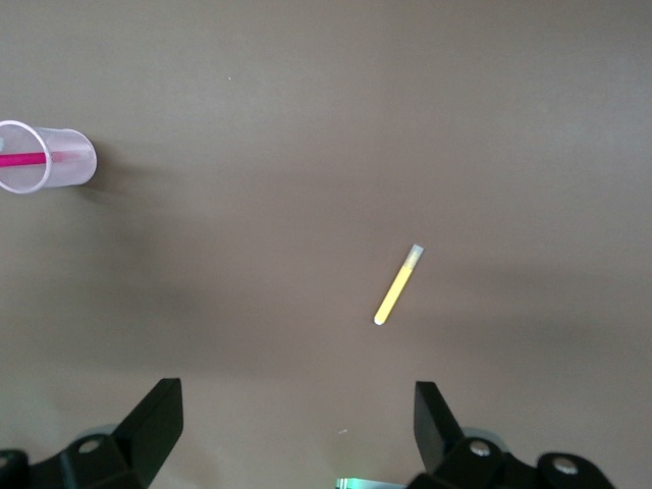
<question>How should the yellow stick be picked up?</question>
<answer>Grip it gently across its middle</answer>
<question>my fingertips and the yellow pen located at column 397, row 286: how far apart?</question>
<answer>0.425 m</answer>
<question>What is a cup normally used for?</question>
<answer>It is normally used for holding drinks or small items.</answer>
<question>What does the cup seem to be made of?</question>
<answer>Translucent plastic</answer>
